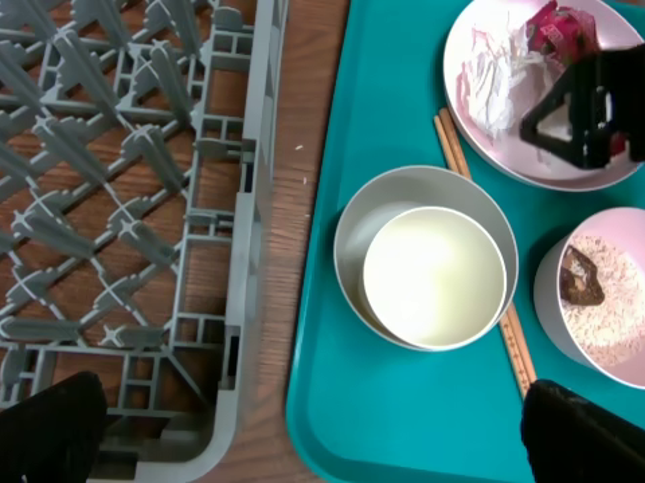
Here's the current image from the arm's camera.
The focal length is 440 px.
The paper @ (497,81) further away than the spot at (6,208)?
yes
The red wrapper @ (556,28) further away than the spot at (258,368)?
yes
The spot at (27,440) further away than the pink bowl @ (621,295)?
no
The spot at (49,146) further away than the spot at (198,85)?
no
